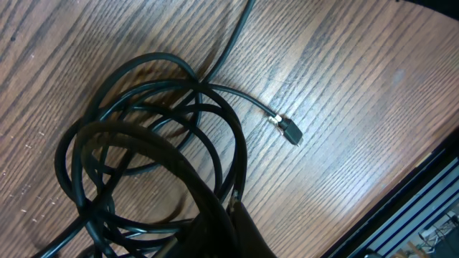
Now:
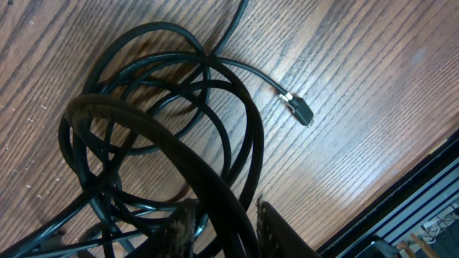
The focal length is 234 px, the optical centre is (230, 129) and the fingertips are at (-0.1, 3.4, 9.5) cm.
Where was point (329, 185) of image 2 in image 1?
[321, 200]
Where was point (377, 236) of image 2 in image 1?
[370, 249]
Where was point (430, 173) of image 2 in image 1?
[417, 186]
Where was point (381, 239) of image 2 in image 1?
[374, 252]
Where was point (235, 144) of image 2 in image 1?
[227, 163]
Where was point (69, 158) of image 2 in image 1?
[65, 184]
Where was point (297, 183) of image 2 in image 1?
[289, 199]
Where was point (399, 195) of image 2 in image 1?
[389, 208]
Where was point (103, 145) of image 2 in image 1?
[99, 167]
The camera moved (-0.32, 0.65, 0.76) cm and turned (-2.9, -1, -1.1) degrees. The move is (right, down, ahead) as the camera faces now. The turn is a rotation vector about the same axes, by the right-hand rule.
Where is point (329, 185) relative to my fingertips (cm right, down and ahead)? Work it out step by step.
Match in image 1: (321, 200)
Lens distortion: small
With the camera's turn undone = (321, 200) rotated by (2.9, 1, 1.1) degrees = (323, 189)
Parallax in x = 323 - 329 = -6 px, too small to triangulate
Estimated depth ≈ 23.2 cm
Right of the camera ≈ 9.9 cm
Down from the camera ≈ 5.7 cm
From the fingertips = (right, down, depth) - fingertips = (9.9, 5.7, 23.2) - (-0.1, 3.4, 9.5) = (10.0, 2.3, 13.7) cm
Between the fingers? no
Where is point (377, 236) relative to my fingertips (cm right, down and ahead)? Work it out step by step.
Match in image 1: (370, 249)
Lens distortion: small
With the camera's turn undone = (370, 249) rotated by (2.9, 1, 1.1) degrees = (370, 238)
Parallax in x = 370 - 377 = -7 px, too small to triangulate
Estimated depth ≈ 25.6 cm
Right of the camera ≈ 16.4 cm
Down from the camera ≈ 11.9 cm
From the fingertips = (right, down, depth) - fingertips = (16.4, 11.9, 25.6) - (-0.1, 3.4, 9.5) = (16.5, 8.5, 16.1) cm
Between the fingers? no
